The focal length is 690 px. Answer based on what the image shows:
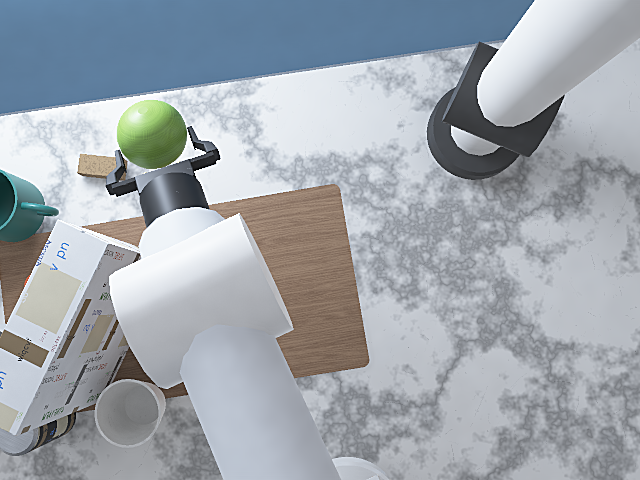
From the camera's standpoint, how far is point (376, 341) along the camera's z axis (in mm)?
935

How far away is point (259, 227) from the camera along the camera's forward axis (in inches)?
37.39

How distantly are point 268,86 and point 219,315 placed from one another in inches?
20.55

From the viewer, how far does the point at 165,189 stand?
617 millimetres

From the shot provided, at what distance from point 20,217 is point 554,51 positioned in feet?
2.223

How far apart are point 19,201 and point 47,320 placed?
0.269 m

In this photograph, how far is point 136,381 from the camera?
33.39 inches

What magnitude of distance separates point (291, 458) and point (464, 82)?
0.457 meters

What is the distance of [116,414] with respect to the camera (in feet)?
2.933

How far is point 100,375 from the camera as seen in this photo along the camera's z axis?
0.855m

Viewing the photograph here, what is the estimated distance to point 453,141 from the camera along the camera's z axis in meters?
0.927

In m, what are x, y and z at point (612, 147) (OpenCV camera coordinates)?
(0.396, -0.126, 0.961)

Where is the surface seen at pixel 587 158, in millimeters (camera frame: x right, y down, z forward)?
(362, -111, 959)

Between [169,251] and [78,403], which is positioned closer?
[169,251]

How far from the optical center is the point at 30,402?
65.8cm

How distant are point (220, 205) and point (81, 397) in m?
0.311

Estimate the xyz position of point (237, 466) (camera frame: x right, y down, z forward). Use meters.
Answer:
(-0.061, 0.166, 0.505)

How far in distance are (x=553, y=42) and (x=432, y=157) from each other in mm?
444

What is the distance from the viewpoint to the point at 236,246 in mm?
534
